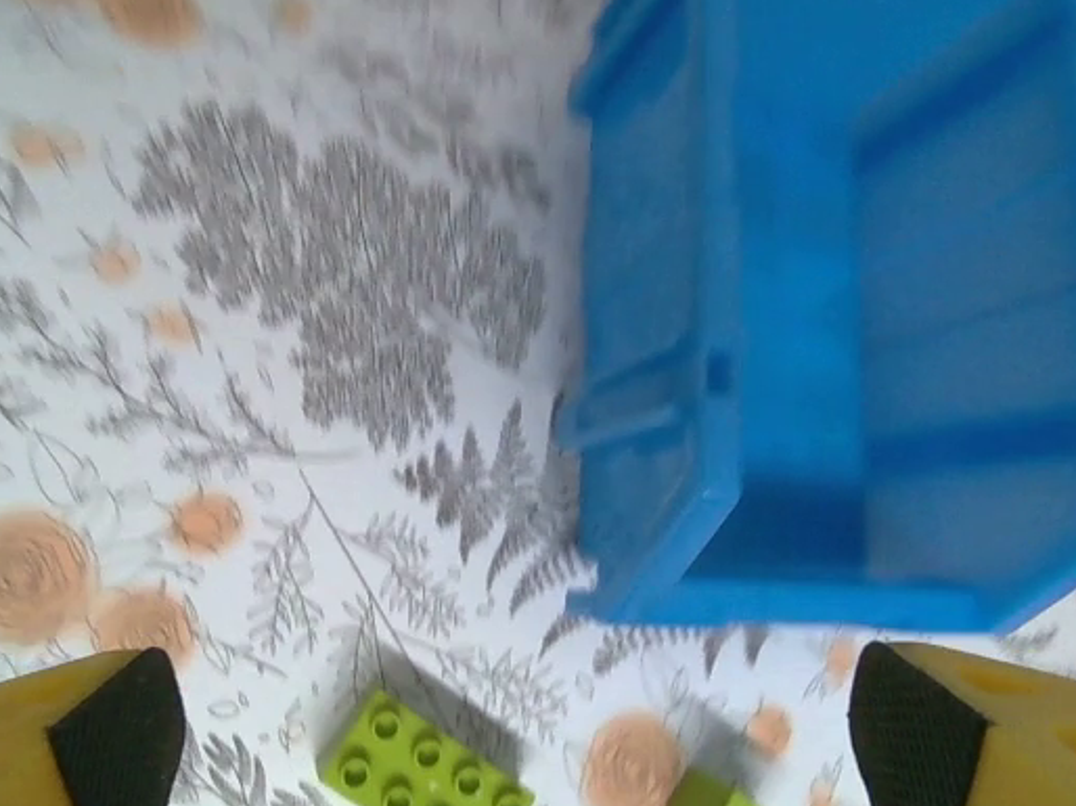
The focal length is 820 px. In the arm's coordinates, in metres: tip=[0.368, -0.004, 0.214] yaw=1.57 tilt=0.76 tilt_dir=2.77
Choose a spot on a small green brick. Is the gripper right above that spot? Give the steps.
Small green brick: pixel (396, 767)
Spot straight below the gripper: (325, 625)
Offset right in the picture: about 0.021 m
Offset up in the picture: about -0.043 m
Picture right, in the arm's axes = (cos(yaw), sin(yaw)) = (cos(1.57), sin(1.57)) = (0.001, 1.000)
Picture up, in the arm's axes = (-sin(yaw), cos(yaw)) = (-1.000, 0.001)
Move = offset right * picture right + offset up * picture up = 0.021 * (0.001, 1.000) + (-0.043) * (-1.000, 0.001) = (0.043, 0.021) m
Goal = tip + move = (0.368, -0.004) + (0.043, 0.021) = (0.411, 0.017) m
Distance to move = sqrt(0.043^2 + 0.021^2) = 0.048 m
Lined up (within 0.02 m)? 0.048 >= 0.02, so no
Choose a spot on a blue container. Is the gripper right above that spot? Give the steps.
Blue container: pixel (857, 407)
Spot straight below the gripper: (325, 625)
Offset right in the picture: about 0.219 m
Offset up in the picture: about 0.084 m
Picture right, in the arm's axes = (cos(yaw), sin(yaw)) = (cos(1.57), sin(1.57)) = (0.001, 1.000)
Picture up, in the arm's axes = (-sin(yaw), cos(yaw)) = (-1.000, 0.001)
Move = offset right * picture right + offset up * picture up = 0.219 * (0.001, 1.000) + 0.084 * (-1.000, 0.001) = (-0.084, 0.219) m
Goal = tip + move = (0.368, -0.004) + (-0.084, 0.219) = (0.284, 0.215) m
Distance to move = sqrt((-0.084)^2 + 0.219^2) = 0.235 m
Lined up (within 0.02 m)? 0.235 >= 0.02, so no
